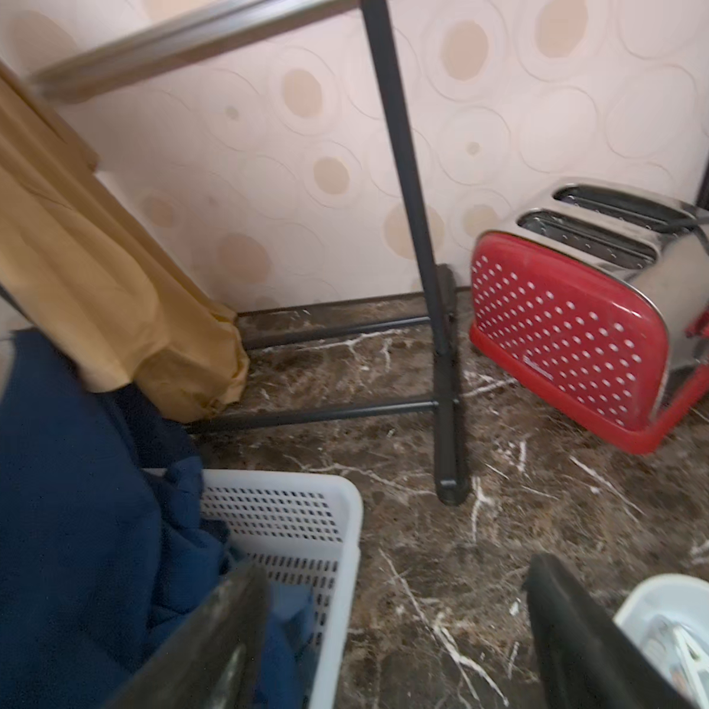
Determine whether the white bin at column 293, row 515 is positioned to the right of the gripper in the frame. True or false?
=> False
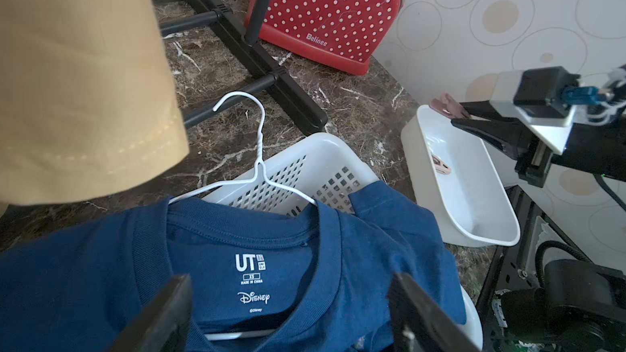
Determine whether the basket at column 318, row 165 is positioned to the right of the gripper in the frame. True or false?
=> True
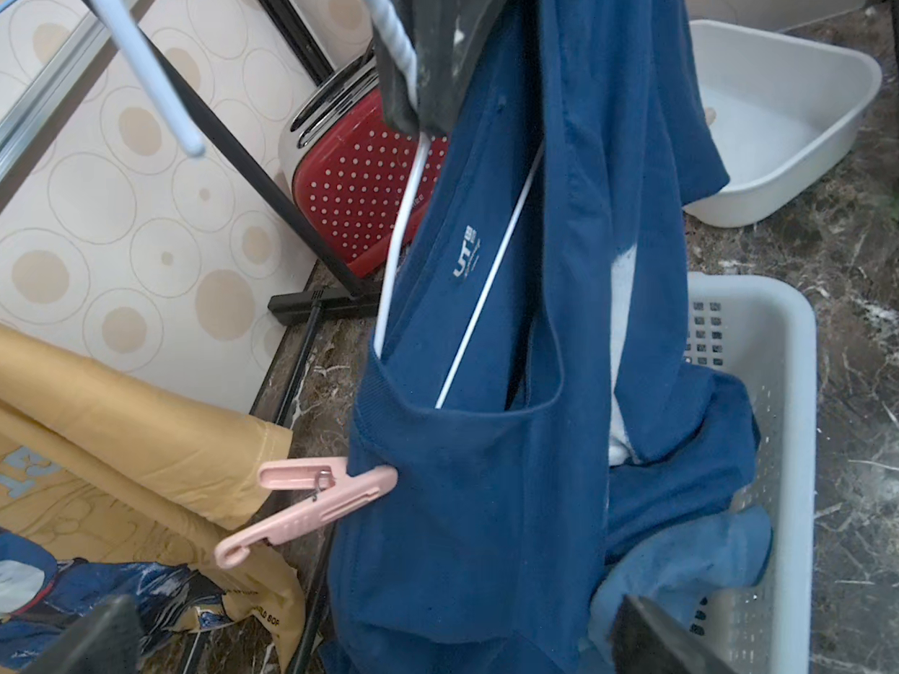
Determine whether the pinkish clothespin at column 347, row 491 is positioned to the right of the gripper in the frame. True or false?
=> False
